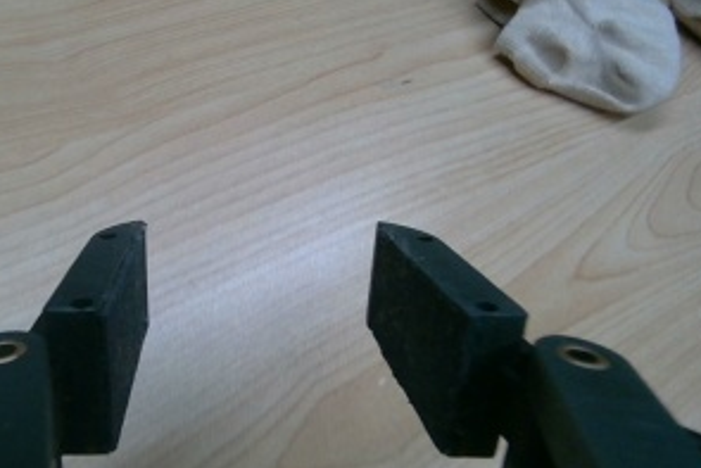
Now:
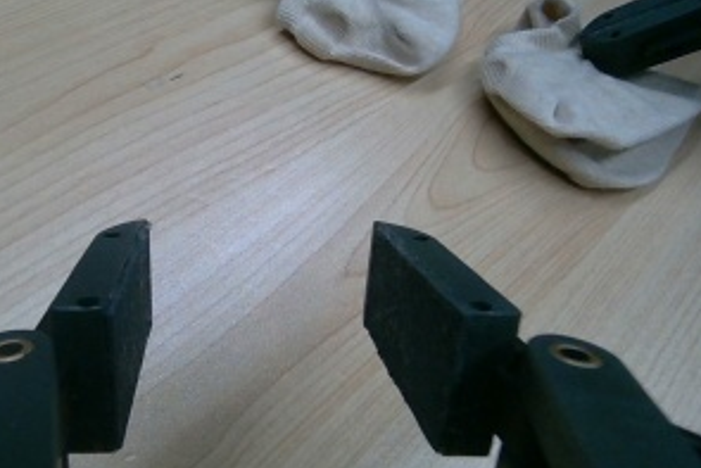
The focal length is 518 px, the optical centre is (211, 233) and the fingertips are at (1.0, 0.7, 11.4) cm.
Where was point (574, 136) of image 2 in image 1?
out of view
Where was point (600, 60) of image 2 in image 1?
out of view
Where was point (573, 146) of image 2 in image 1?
out of view
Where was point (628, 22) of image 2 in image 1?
out of view
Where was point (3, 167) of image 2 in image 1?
[267, 133]
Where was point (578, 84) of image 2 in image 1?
out of view
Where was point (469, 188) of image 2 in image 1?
[685, 223]
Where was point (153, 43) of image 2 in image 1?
[382, 49]
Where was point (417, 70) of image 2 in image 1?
[634, 108]
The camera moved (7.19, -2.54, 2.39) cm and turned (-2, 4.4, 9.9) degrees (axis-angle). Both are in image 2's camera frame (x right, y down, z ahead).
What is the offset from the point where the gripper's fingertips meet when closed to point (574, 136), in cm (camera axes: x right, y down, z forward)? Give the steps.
In image 1: out of view, so can't triangulate
Depth ≈ 18.3 cm
Right of the camera ≈ 13.0 cm
Down from the camera ≈ -3.5 cm
Offset = (right, down, depth) − fingertips = (13.0, -3.5, 18.3) − (1.0, 0.7, 11.4) = (12.0, -4.2, 6.9) cm
Would closing now pinch that exact spot? no
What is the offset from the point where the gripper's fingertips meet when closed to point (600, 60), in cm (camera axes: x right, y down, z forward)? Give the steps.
In image 1: out of view, so can't triangulate
Depth ≈ 21.1 cm
Right of the camera ≈ 16.0 cm
Down from the camera ≈ -7.1 cm
Offset = (right, down, depth) − fingertips = (16.0, -7.1, 21.1) − (1.0, 0.7, 11.4) = (15.0, -7.8, 9.7) cm
Would closing now pinch that exact spot? no
